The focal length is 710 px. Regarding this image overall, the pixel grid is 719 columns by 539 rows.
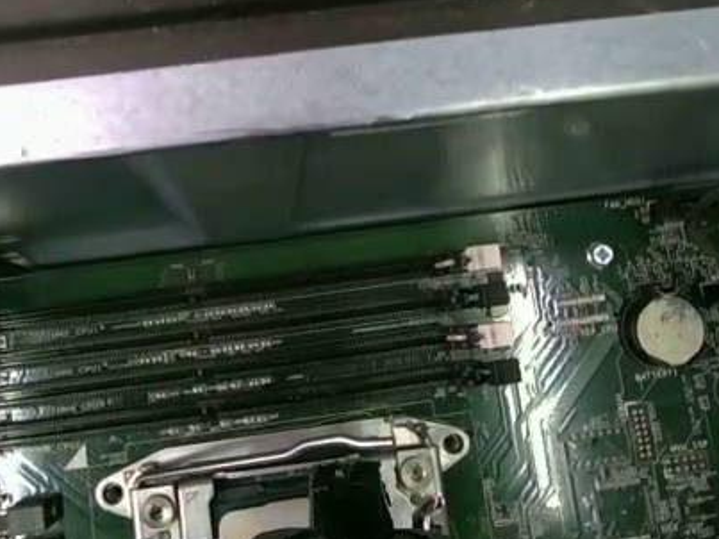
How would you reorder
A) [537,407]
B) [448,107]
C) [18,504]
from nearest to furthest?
[448,107] → [18,504] → [537,407]

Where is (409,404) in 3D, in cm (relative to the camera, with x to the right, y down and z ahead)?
(1.4, 3.7, 20.3)

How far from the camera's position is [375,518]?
130 mm

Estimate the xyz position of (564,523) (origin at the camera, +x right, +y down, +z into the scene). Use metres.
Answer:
(0.057, 0.070, 0.207)

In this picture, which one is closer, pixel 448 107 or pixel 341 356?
pixel 448 107

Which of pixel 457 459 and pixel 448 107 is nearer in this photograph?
pixel 448 107

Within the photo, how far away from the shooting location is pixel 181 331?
196mm

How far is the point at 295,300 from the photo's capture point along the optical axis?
20.0 cm

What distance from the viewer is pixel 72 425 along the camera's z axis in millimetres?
191

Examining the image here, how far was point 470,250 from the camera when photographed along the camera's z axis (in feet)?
0.64

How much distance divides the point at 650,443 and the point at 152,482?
14.0cm

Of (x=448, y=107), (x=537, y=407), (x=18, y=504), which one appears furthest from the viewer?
(x=537, y=407)

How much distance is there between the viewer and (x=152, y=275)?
196 mm

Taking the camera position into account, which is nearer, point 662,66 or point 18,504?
point 662,66

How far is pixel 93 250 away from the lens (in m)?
0.18

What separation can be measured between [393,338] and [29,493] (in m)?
0.11

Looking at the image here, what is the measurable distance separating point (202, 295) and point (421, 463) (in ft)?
0.25

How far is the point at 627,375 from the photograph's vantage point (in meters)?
0.21

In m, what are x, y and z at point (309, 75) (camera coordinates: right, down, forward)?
(-0.004, -0.015, 0.055)

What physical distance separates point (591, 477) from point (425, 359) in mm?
58

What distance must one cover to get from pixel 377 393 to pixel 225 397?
0.138 feet

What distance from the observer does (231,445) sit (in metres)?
0.20

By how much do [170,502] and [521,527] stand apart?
0.10m
